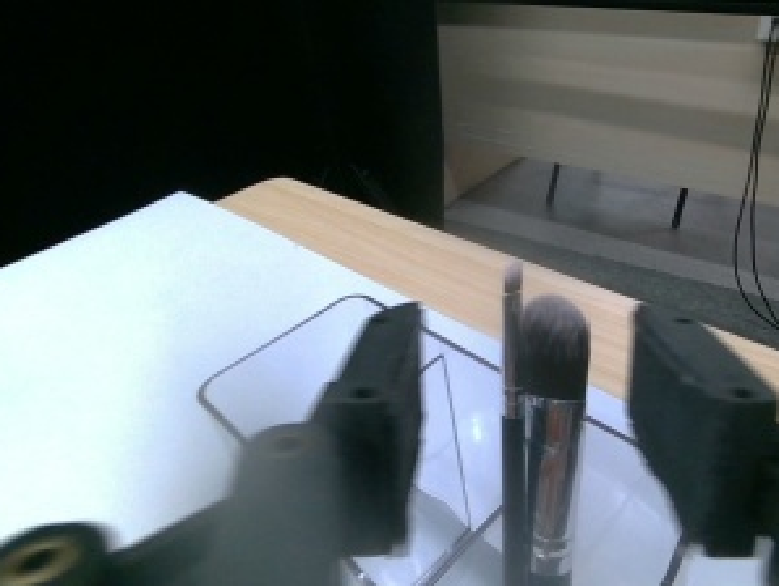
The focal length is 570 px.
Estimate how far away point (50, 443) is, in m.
0.289
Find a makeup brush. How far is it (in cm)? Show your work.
Position in the image: (552, 320)
Opposite edges: (526, 461), (579, 461)
Size in the image = 579 - 526 = 53 px
Physical size ≈ 1.3 cm
Depth = focal length × physical size / size in the image = 570 × 1.3 / 53 = 14.0 cm
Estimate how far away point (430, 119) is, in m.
1.269
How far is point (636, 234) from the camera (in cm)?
170.7
